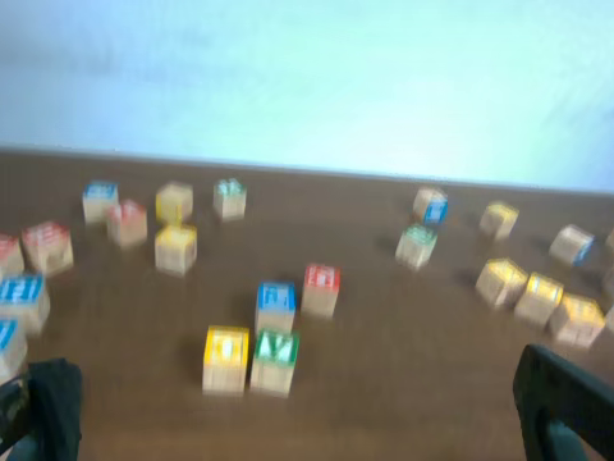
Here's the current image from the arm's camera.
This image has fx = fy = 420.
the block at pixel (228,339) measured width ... 3.0 cm.
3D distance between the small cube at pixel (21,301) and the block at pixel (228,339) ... 15.6 cm.
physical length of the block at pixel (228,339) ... 4.6 cm.
